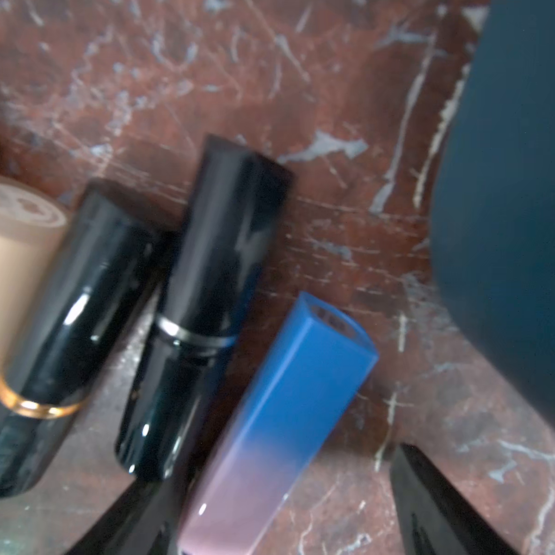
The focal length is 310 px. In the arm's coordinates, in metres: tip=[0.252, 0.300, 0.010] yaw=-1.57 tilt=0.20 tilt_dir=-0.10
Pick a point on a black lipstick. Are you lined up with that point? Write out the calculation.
Black lipstick: at (200, 308)
Where the gripper would land: (290, 456)
Offset right in the image ≈ -0.020 m
Offset up in the image ≈ 0.051 m
Image right, in the arm's axes = (cos(yaw), sin(yaw)) = (cos(-1.57), sin(-1.57)) = (0.001, -1.000)
Image up, in the arm's axes = (-sin(yaw), cos(yaw)) = (1.000, 0.001)
Move = offset right × image right + offset up × image up = -0.020 × (0.001, -1.000) + 0.051 × (1.000, 0.001) = (0.051, 0.020) m
Goal = tip + move = (0.252, 0.300) + (0.051, 0.020) = (0.303, 0.320) m
Length of the move = √(0.051² + 0.020²) = 0.055 m
Lined up (within 0.02 m)? 0.055 ≥ 0.02, so no
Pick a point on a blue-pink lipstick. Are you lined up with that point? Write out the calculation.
Blue-pink lipstick: at (286, 394)
Where the gripper would land: (290, 456)
Offset right in the image ≈ -0.002 m
Offset up in the image ≈ 0.029 m
Image right, in the arm's axes = (cos(yaw), sin(yaw)) = (cos(-1.57), sin(-1.57)) = (0.001, -1.000)
Image up, in the arm's axes = (-sin(yaw), cos(yaw)) = (1.000, 0.001)
Move = offset right × image right + offset up × image up = -0.002 × (0.001, -1.000) + 0.029 × (1.000, 0.001) = (0.029, 0.002) m
Goal = tip + move = (0.252, 0.300) + (0.029, 0.002) = (0.281, 0.302) m
Length of the move = √(0.029² + 0.002²) = 0.029 m
Lined up (within 0.02 m)? 0.029 ≥ 0.02, so no
